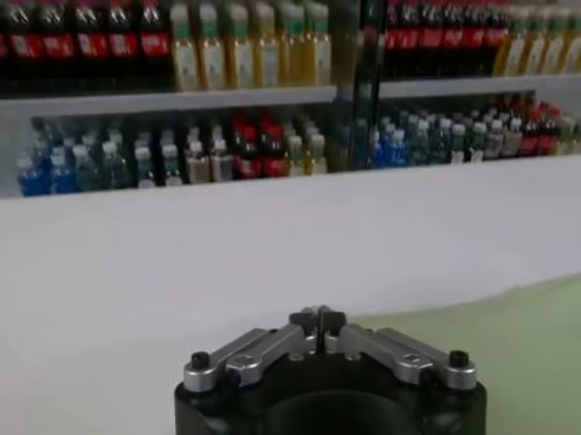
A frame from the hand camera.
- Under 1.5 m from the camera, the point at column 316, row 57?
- Yes.
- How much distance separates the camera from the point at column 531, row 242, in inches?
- 12.8 in.
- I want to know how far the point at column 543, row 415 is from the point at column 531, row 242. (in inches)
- 6.7 in.
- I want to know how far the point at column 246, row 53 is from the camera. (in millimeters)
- 1028 mm.
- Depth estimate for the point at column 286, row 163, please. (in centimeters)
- 119.3 cm.
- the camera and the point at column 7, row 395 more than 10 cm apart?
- Yes.
